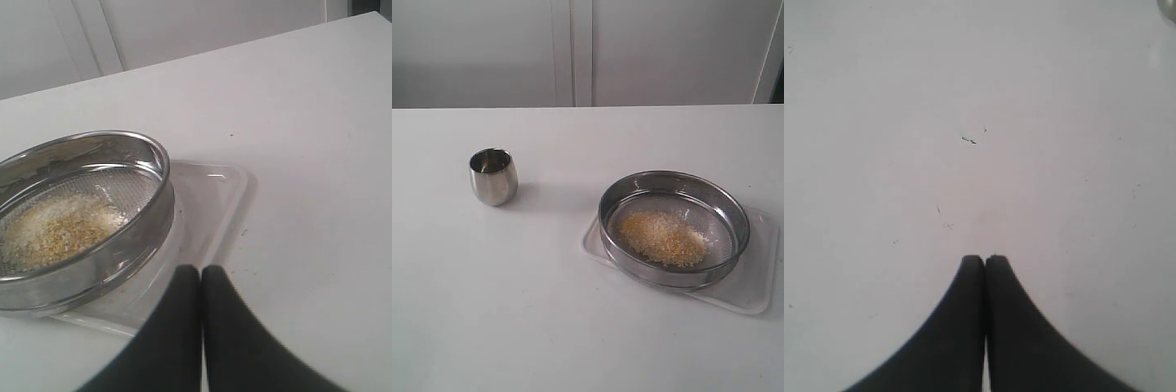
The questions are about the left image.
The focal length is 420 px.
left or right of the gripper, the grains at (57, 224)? Left
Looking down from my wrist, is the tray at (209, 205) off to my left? No
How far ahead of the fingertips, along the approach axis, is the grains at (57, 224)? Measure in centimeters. Around 22.6cm
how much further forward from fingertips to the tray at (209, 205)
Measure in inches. Around 9.7in
